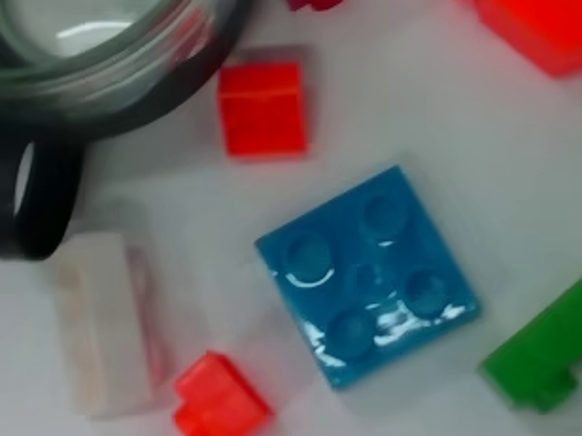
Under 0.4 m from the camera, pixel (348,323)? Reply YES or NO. YES.
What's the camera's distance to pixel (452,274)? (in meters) About 0.216 m.
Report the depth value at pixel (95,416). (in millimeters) About 217 mm.
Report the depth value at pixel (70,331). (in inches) About 8.7 in.
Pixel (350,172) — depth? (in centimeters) About 22.9 cm.
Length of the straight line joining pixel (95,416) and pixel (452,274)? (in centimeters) About 7.1 cm.
